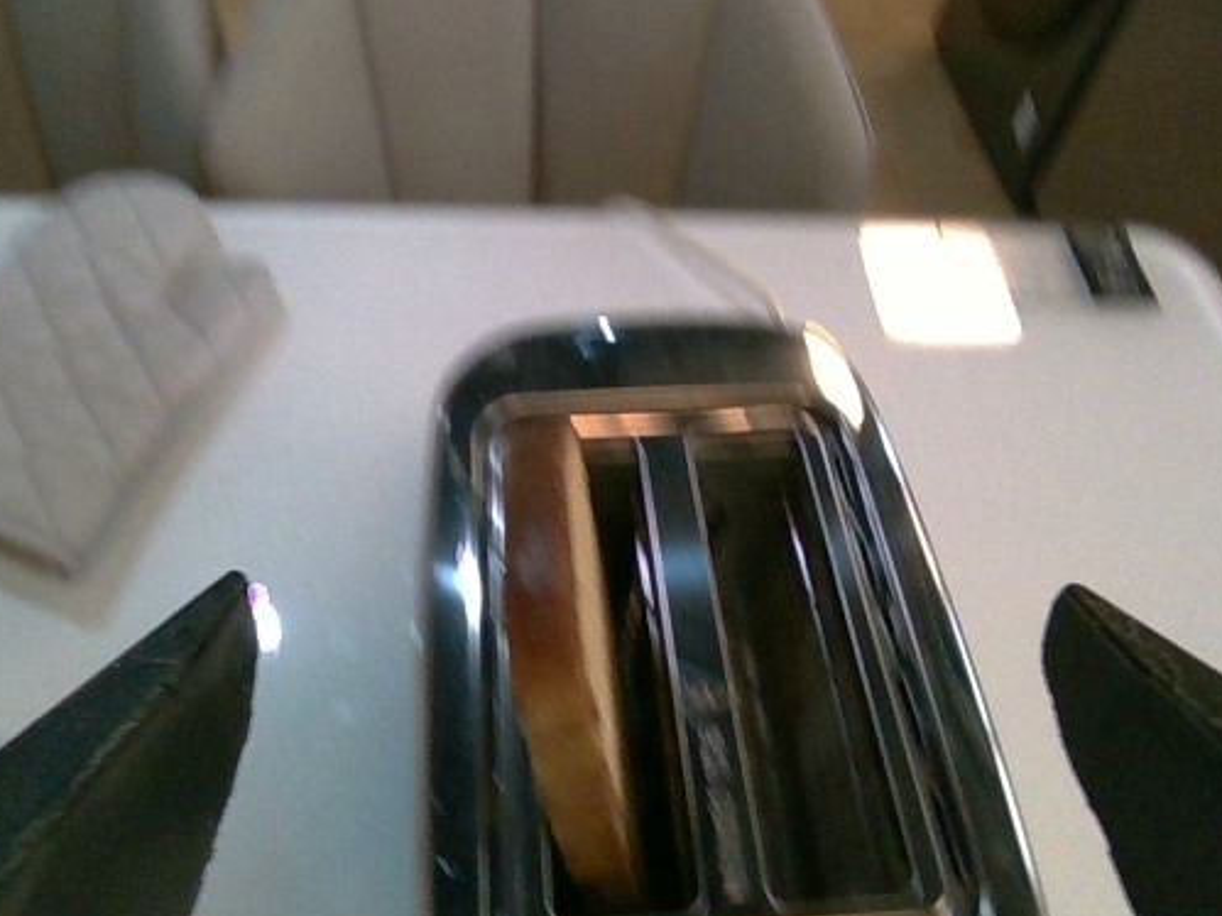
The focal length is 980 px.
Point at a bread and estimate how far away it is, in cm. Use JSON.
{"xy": [564, 655], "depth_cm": 23.3}
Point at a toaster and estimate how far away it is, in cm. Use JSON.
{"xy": [461, 606], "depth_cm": 28.4}
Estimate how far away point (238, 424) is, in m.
0.563
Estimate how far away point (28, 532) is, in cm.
46.9
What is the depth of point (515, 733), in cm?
25.8
